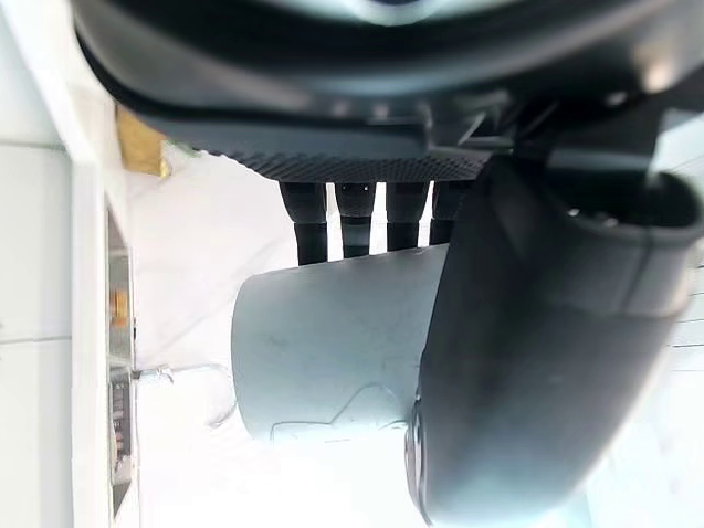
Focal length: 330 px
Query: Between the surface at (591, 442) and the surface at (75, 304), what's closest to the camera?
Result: surface at (591, 442)
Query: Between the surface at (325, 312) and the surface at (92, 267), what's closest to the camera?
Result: surface at (325, 312)
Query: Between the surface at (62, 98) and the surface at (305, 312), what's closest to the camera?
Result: surface at (305, 312)
